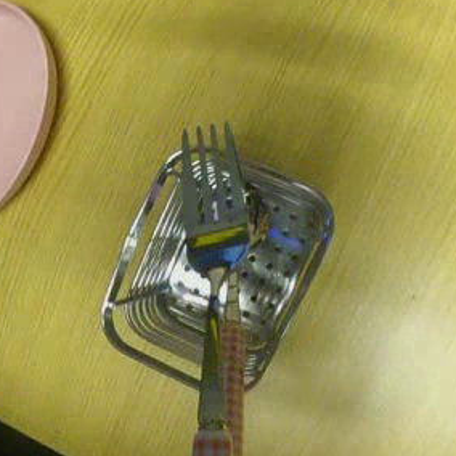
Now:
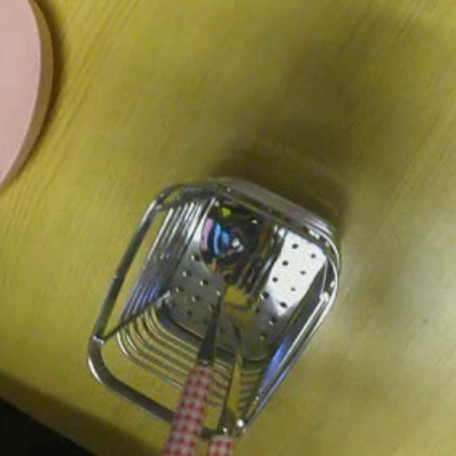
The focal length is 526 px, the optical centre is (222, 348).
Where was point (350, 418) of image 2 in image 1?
[352, 403]
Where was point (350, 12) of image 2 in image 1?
[316, 31]
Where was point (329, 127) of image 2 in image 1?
[306, 130]
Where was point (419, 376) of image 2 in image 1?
[414, 353]
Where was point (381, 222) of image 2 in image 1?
[360, 208]
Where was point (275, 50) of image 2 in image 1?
[254, 67]
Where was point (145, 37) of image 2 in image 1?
[139, 61]
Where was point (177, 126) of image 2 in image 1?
[170, 136]
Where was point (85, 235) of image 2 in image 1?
[86, 240]
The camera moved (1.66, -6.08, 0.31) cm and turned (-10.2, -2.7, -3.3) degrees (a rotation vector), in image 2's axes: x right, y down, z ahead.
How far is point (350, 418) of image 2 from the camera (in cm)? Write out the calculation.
Same point in image 1: (352, 403)
Lens distortion: too large to triangulate
Depth by eye ~ 31.1 cm
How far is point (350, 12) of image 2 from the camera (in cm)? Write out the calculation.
Same point in image 1: (316, 31)
Lens distortion: too large to triangulate
Depth by eye ~ 21.4 cm
